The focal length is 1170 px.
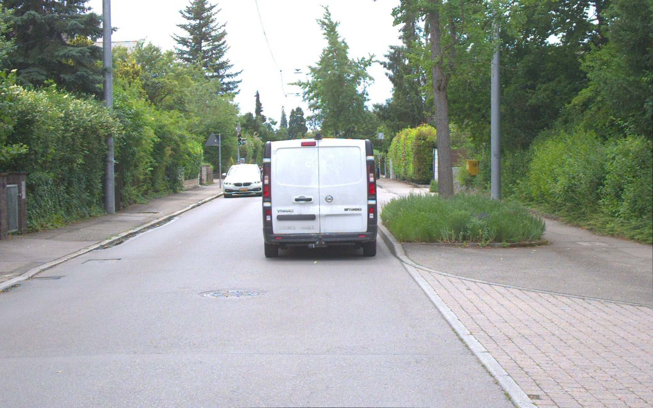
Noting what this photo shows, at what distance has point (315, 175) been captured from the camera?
17.9 meters

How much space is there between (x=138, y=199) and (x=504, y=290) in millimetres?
26696

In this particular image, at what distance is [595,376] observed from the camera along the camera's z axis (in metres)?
9.04

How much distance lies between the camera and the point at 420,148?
2525 inches

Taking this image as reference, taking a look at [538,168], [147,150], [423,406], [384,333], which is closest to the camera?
[423,406]

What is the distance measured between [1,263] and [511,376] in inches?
474

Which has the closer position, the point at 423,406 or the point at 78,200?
the point at 423,406

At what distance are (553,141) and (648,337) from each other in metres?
24.4

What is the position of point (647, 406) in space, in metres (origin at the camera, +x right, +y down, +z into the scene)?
(2.19, 1.39, 7.91)

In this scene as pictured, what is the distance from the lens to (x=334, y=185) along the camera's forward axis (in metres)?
17.9

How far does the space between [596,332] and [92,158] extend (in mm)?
19521

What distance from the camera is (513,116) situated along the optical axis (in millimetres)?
38106

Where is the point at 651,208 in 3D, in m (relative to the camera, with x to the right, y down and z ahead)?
(6.23, 0.16, 22.20)

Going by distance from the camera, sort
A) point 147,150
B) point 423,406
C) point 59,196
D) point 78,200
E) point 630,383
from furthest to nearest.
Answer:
point 147,150 → point 78,200 → point 59,196 → point 630,383 → point 423,406

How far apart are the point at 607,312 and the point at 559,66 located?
25384 millimetres

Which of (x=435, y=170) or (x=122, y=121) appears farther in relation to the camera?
(x=435, y=170)

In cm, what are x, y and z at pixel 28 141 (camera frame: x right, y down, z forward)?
(-650, -128, 2558)

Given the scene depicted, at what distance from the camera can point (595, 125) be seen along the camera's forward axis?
3134cm

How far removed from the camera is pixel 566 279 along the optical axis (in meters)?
15.8

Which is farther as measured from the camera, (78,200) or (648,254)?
(78,200)

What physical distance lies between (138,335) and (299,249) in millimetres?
7214

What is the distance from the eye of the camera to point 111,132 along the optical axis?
1227 inches

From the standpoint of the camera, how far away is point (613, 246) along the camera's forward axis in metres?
20.4
